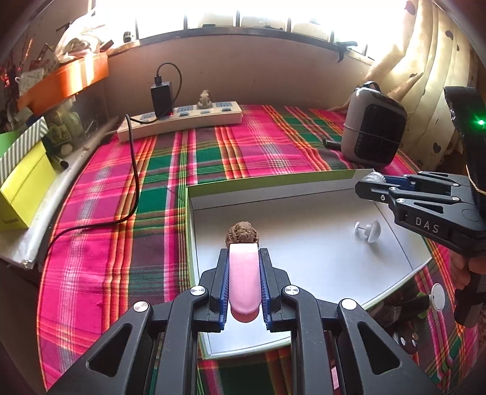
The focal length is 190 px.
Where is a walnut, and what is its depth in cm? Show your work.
Location: (241, 235)
Endpoints: (226, 235), (256, 231)
Span in the image = √((256 − 226)² + (235 − 231)²) = 30 px
Physical span ≈ 2.5 cm
Distance = focal length × physical span / span in the image = 190 × 2.5 / 30 = 15.8 cm
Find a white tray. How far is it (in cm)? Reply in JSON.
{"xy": [304, 261], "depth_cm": 16.1}
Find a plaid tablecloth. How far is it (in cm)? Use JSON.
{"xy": [121, 237], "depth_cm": 16.9}
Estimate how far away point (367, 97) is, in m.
0.195
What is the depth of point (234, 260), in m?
0.107
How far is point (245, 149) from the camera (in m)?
0.276
